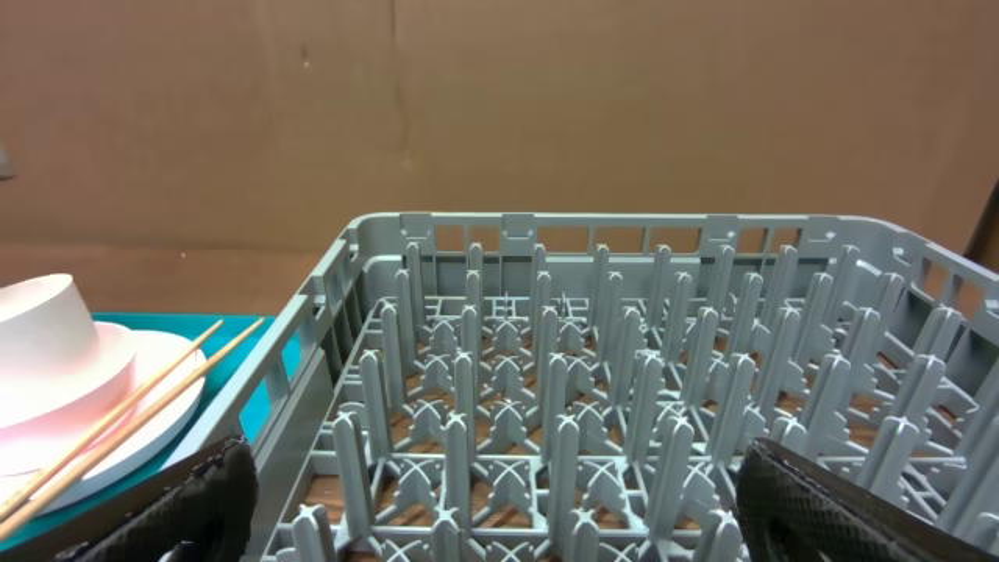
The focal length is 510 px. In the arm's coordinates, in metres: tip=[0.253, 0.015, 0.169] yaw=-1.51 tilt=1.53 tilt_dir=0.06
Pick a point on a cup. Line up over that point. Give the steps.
Cup: pixel (38, 313)
Where the gripper would land: below the picture
Gap right in the picture ≈ -0.263 m
Gap up in the picture ≈ 0.178 m
Picture right, in the arm's axes = (cos(yaw), sin(yaw)) = (cos(-1.51), sin(-1.51)) = (0.061, -0.998)
Picture up, in the arm's axes = (-sin(yaw), cos(yaw)) = (0.998, 0.061)
Move = gap right × picture right + gap up × picture up = -0.263 × (0.061, -0.998) + 0.178 × (0.998, 0.061) = (0.162, 0.273) m
Goal = tip + move = (0.253, 0.015) + (0.162, 0.273) = (0.415, 0.288) m
Length of the move = √(0.162² + 0.273²) = 0.317 m
Lined up before moving (within 0.02 m)? 0.317 ≥ 0.02, so no
